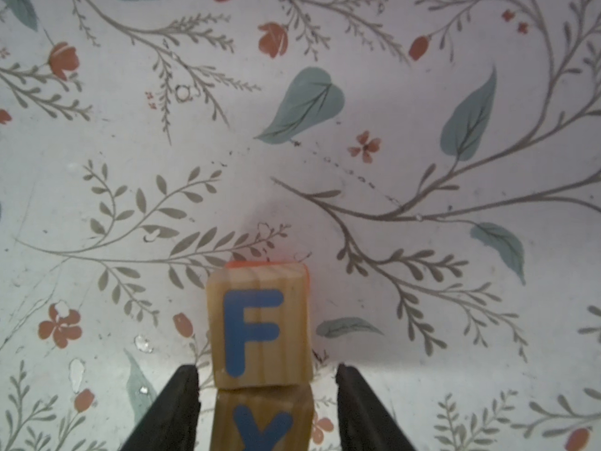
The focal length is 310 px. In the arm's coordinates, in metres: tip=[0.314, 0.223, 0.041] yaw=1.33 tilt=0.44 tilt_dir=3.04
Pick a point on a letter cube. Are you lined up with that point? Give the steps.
Letter cube: at (259, 330)
Where the gripper would land: (264, 384)
Offset right in the image ~ -0.001 m
Offset up in the image ~ 0.017 m
Image right, in the arm's axes = (cos(yaw), sin(yaw)) = (cos(1.33), sin(1.33)) = (0.238, 0.971)
Image up, in the arm's axes = (-sin(yaw), cos(yaw)) = (-0.971, 0.238)
Move = offset right * image right + offset up * image up = -0.001 * (0.238, 0.971) + 0.017 * (-0.971, 0.238) = (-0.017, 0.003) m
Goal = tip + move = (0.314, 0.223) + (-0.017, 0.003) = (0.297, 0.226) m
Distance to move = sqrt((-0.017)**2 + 0.003**2) = 0.017 m
Lined up (within 0.02 m)? 0.017 < 0.02, so yes
